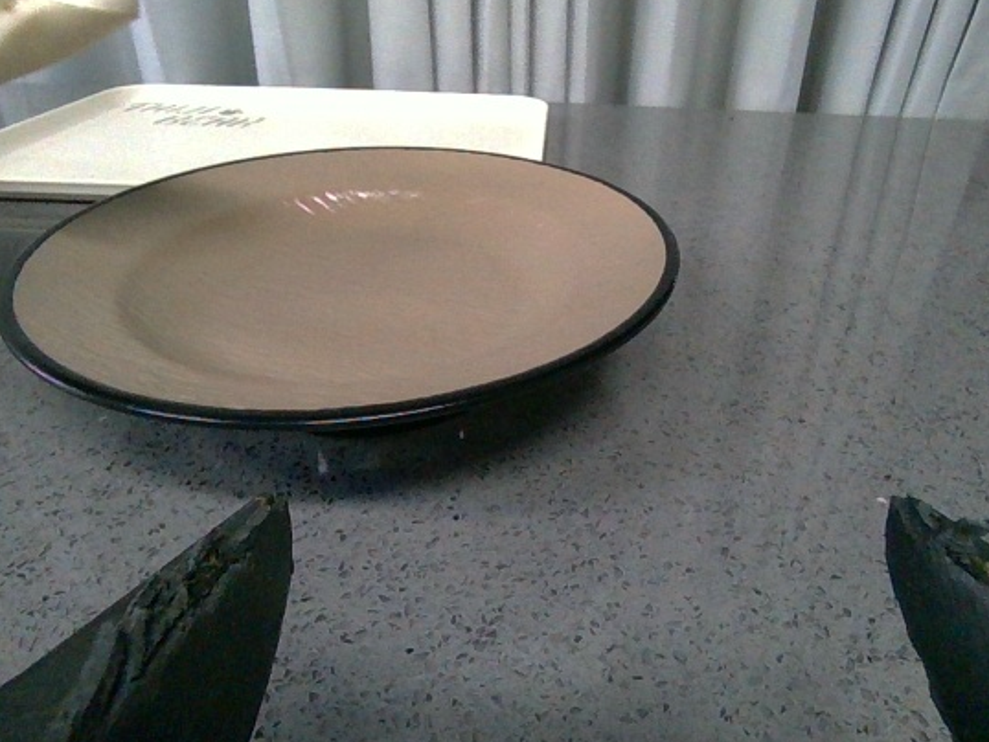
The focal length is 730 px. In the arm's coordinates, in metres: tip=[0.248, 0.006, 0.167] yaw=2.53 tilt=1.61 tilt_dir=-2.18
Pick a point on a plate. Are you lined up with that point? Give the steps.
Plate: at (348, 280)
Where the gripper would land if lowered vertically: below the picture
Offset right in the picture ≈ -0.076 m
Offset up in the picture ≈ 0.195 m
Picture right, in the arm's axes = (cos(yaw), sin(yaw)) = (cos(2.53), sin(2.53)) = (-0.819, 0.574)
Picture up, in the arm's axes = (-sin(yaw), cos(yaw)) = (-0.574, -0.819)
Move = offset right * picture right + offset up * picture up = -0.076 * (-0.819, 0.574) + 0.195 * (-0.574, -0.819) = (-0.050, -0.203) m
Goal = tip + move = (0.248, 0.006) + (-0.050, -0.203) = (0.198, -0.197) m
Length of the move = sqrt((-0.050)^2 + (-0.203)^2) = 0.209 m
Lined up (within 0.02 m)? 0.209 >= 0.02, so no
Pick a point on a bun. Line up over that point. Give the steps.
Bun: at (26, 13)
Where the gripper would land if lowered vertically: below the picture
Offset right in the picture ≈ -0.167 m
Offset up in the picture ≈ 0.182 m
Picture right, in the arm's axes = (cos(yaw), sin(yaw)) = (cos(2.53), sin(2.53)) = (-0.819, 0.574)
Picture up, in the arm's axes = (-sin(yaw), cos(yaw)) = (-0.574, -0.819)
Move = offset right * picture right + offset up * picture up = -0.167 * (-0.819, 0.574) + 0.182 * (-0.574, -0.819) = (0.032, -0.245) m
Goal = tip + move = (0.248, 0.006) + (0.032, -0.245) = (0.280, -0.239) m
Length of the move = sqrt(0.032^2 + (-0.245)^2) = 0.247 m
Already lined up (within 0.02 m)? 0.247 >= 0.02, so no
